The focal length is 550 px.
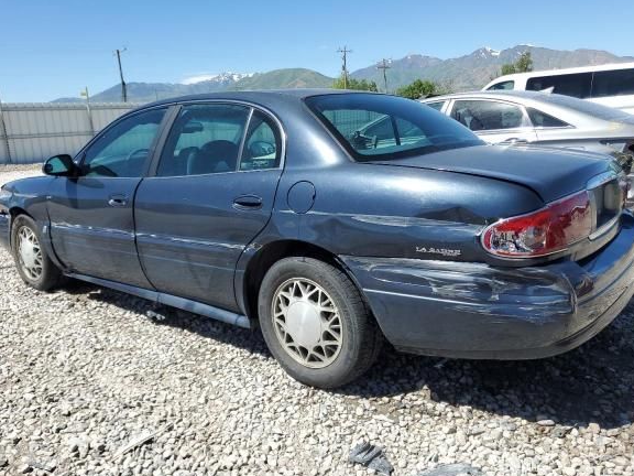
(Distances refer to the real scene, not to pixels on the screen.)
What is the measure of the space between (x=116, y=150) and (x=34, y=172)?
18.3 m

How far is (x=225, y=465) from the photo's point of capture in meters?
2.39

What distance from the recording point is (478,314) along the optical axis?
92.0 inches

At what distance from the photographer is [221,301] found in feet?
10.7

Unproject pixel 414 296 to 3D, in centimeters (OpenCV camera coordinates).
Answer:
(44, 27, 246)

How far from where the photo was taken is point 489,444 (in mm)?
2453

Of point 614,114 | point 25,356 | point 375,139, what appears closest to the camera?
point 375,139

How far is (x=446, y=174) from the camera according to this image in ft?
7.98

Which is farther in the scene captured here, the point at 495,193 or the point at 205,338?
the point at 205,338

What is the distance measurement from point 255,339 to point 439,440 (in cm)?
153

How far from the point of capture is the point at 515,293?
2.27m

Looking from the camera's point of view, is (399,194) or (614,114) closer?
(399,194)

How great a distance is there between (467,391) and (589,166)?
129cm

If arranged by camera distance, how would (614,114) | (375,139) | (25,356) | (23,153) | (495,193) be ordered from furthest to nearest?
(23,153) → (614,114) → (25,356) → (375,139) → (495,193)

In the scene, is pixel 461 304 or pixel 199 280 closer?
pixel 461 304

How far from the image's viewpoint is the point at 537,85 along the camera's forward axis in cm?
1118

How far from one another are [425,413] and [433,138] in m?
1.54

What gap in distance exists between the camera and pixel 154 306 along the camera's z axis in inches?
172

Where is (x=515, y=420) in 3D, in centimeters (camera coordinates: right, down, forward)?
(95, 87, 261)

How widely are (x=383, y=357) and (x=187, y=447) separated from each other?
1.27 metres

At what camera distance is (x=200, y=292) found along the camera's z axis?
133 inches

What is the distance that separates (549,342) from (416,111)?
1.80m

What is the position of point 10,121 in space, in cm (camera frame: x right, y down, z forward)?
(-1311, -497, 2337)
